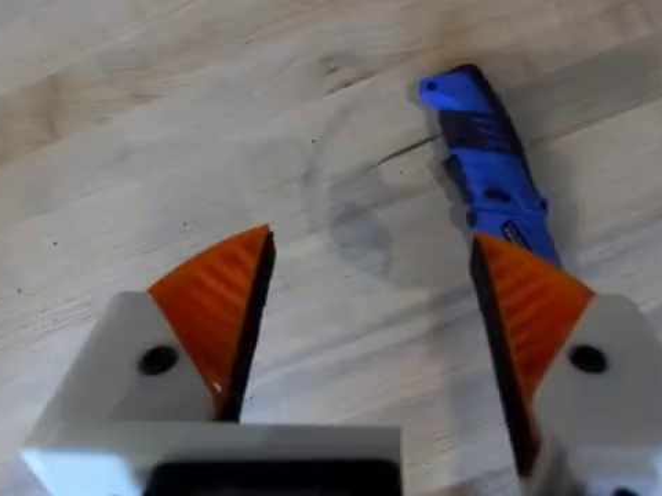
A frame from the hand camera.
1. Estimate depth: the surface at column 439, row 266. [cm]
About 37.7 cm from the camera.
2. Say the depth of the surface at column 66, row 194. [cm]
Its depth is about 40.2 cm.
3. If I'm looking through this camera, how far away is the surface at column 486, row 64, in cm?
Around 35.4 cm.
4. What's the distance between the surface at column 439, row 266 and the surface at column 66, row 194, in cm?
Roughly 29.1 cm in a straight line.
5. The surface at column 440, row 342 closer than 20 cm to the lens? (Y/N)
N
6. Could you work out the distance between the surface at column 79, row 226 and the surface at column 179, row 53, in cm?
Looks like 15.5 cm.
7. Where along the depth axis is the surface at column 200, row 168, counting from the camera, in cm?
The surface at column 200, row 168 sits about 38.7 cm away.
